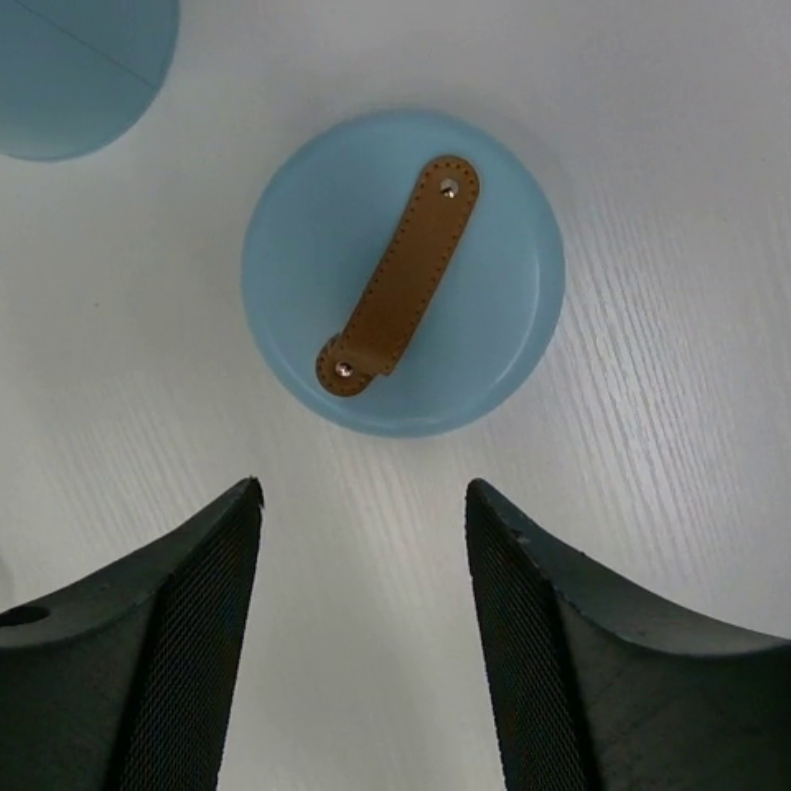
- The gripper must shift which way to line up with the round blue lid located at 330,210, left or right? Reply in plain English.
- Hmm, left.
- Distance the end effector must still advance to draw level with the round blue lid located at 330,210? Reply in plain English.
- 9.6 centimetres in the pointing direction.
